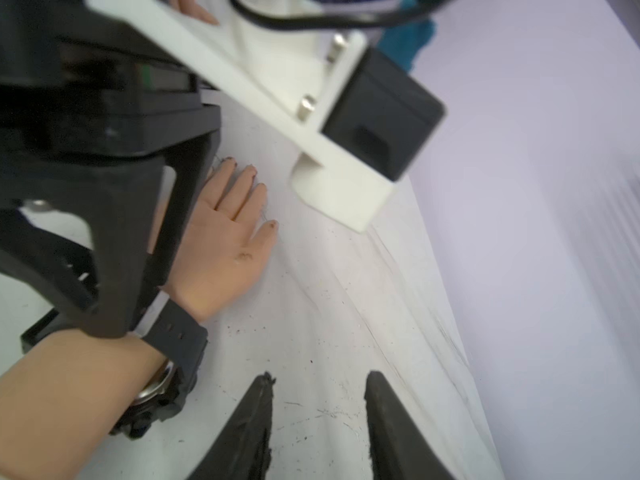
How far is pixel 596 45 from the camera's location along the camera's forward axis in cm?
40.9

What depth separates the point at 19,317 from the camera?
0.463 ft

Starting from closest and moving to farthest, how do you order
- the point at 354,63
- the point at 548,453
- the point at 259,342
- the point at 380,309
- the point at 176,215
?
the point at 354,63
the point at 176,215
the point at 259,342
the point at 380,309
the point at 548,453

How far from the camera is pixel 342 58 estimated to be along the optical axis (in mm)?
69

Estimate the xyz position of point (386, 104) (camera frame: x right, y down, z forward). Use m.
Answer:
(0.019, -0.035, 0.074)

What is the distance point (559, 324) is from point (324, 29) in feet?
1.78

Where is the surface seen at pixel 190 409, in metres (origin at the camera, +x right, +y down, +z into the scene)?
(-0.087, 0.106, 0.180)

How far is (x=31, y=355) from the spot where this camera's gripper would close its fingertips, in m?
0.11

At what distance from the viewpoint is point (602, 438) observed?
0.39m

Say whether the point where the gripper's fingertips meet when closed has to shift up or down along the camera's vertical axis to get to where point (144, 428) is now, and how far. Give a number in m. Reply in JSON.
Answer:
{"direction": "down", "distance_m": 0.037}

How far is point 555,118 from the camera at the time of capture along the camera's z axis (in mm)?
439

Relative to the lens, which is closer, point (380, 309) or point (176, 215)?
point (176, 215)

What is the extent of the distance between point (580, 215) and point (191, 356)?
1.797ft

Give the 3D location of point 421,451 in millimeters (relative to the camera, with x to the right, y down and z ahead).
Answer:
(23, 45, 63)

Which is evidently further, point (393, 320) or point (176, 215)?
point (393, 320)

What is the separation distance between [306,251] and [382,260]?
15.0cm

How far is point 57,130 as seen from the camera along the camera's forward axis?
0.203 feet

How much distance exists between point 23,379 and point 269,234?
0.492 feet

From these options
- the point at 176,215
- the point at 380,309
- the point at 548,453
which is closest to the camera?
the point at 176,215

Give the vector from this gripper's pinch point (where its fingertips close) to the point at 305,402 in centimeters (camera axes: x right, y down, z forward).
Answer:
(-1.3, 8.5, 14.5)

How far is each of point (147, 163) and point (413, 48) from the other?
0.08m

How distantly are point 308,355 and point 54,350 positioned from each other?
0.627 ft

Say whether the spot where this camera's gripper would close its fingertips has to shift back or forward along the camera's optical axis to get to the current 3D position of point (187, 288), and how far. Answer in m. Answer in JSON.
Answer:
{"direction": "forward", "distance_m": 0.054}

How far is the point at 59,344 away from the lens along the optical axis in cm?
10.5

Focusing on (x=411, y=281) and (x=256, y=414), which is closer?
(x=256, y=414)

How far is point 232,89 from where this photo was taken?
0.07m

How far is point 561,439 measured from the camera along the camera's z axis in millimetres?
413
